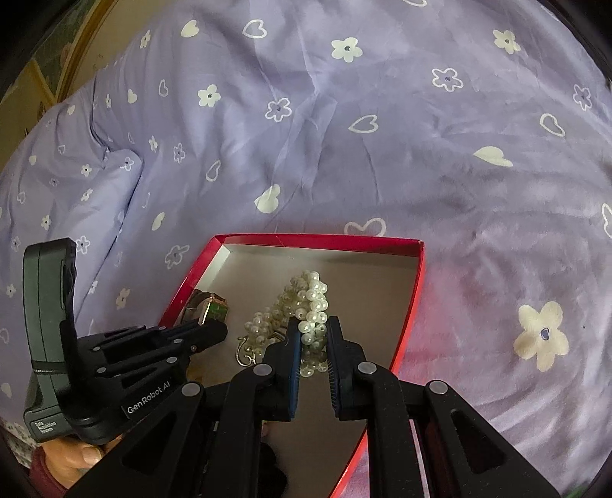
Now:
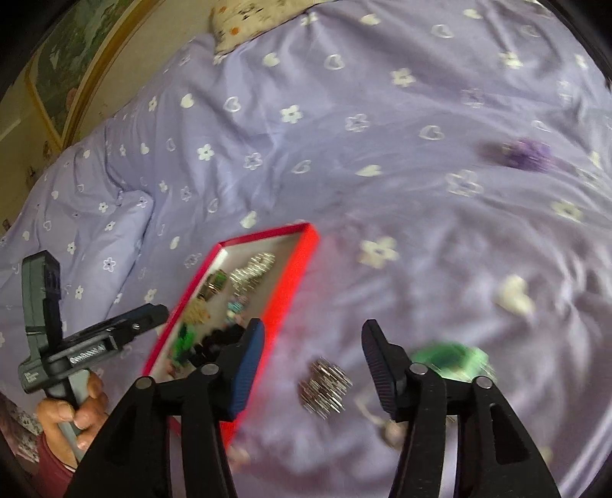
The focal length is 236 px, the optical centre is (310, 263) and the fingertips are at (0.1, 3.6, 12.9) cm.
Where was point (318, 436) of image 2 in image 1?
out of view
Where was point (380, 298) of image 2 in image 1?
[539, 431]
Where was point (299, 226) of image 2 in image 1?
[399, 245]
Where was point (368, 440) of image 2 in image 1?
out of view
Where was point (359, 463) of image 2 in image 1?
out of view
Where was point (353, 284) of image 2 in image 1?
[504, 398]
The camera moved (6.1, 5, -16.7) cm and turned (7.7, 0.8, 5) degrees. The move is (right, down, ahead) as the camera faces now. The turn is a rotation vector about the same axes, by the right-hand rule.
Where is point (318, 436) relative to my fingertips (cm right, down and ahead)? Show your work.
In image 1: out of view, so can't triangulate
Depth ≈ 14.4 cm
Right of the camera ≈ 0.6 cm
Down from the camera ≈ 13.1 cm
Offset = (right, down, depth) − fingertips = (0.6, 13.1, 14.4) − (0.1, 3.6, 12.9) = (0.5, 9.5, 1.5) cm
Between the fingers? no
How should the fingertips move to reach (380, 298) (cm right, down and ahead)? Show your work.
In image 1: (539, 431)
Lens distortion: too large to triangulate
Depth ≈ 20.7 cm
Right of the camera ≈ 6.3 cm
Down from the camera ≈ 3.3 cm
Offset = (right, down, depth) − fingertips = (6.3, 3.3, 20.7) − (0.1, 3.6, 12.9) = (6.2, -0.3, 7.8) cm
Between the fingers? no
